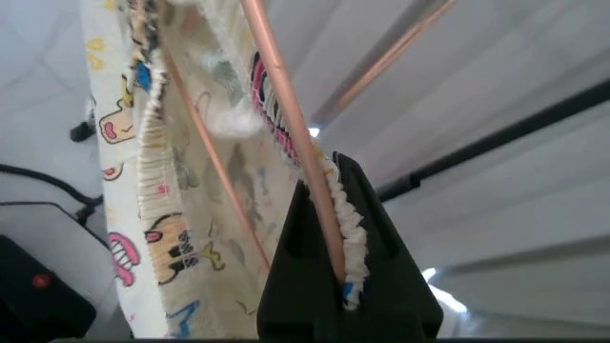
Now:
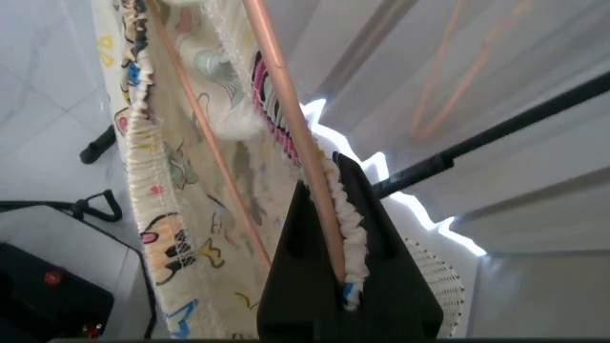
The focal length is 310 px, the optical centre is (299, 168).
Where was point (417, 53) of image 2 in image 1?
[414, 89]
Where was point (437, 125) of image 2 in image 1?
[426, 164]
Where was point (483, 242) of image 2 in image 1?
[464, 299]
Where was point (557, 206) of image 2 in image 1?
[541, 269]
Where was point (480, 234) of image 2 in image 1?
[461, 291]
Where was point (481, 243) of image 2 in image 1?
[462, 300]
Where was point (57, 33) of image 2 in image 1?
[80, 18]
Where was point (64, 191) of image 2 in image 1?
[44, 163]
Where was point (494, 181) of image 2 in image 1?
[479, 232]
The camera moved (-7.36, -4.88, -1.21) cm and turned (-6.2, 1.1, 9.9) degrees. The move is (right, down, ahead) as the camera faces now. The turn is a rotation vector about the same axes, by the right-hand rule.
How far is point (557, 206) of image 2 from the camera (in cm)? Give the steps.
In image 1: (541, 269)
Lens distortion: too large to triangulate
Estimated depth ~ 102.1 cm
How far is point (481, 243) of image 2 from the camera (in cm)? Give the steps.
In image 1: (462, 300)
Lens distortion: small
Corrected for the turn = (462, 300) rotated by (6.2, -1.1, -9.9) degrees = (466, 233)
Shift in x = 466 - 481 = -15 px
Pixels from centre = 466 - 299 = 167 px
Depth = (focal length * move right - pixels from centre * move ahead) / shift = (310 * (-7.36) - 167 * (-1.21)) / (-15) = (-2281.6 - (-202.07)) / (-15) = -2079.53 / (-15) = 138.6 cm
